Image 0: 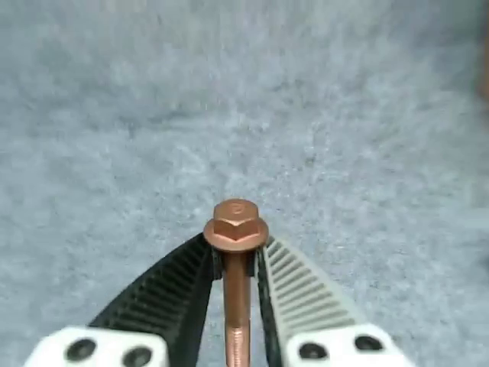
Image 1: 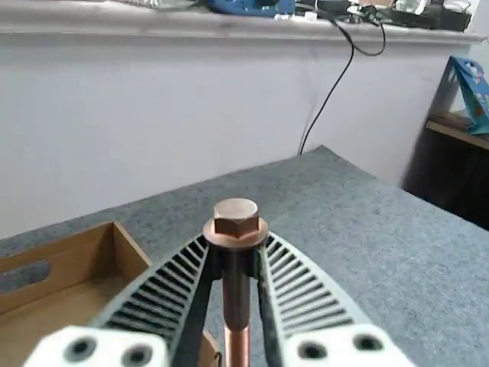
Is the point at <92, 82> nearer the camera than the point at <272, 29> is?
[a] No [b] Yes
b
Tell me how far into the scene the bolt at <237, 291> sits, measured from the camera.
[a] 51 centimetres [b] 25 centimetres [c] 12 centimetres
c
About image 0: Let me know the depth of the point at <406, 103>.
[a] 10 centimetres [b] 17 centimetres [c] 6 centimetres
b
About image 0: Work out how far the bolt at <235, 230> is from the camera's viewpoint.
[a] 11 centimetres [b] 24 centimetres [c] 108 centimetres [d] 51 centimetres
a
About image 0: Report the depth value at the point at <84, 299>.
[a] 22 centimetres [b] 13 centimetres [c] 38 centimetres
a
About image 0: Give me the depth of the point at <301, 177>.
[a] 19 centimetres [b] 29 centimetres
a
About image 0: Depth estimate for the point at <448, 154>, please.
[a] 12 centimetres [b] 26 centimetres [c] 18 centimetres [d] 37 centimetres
c
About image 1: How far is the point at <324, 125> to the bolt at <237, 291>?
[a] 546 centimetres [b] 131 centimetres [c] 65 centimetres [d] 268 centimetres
c
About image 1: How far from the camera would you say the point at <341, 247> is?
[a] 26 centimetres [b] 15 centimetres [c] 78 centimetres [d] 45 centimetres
d
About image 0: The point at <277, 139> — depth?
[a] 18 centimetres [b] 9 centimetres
a
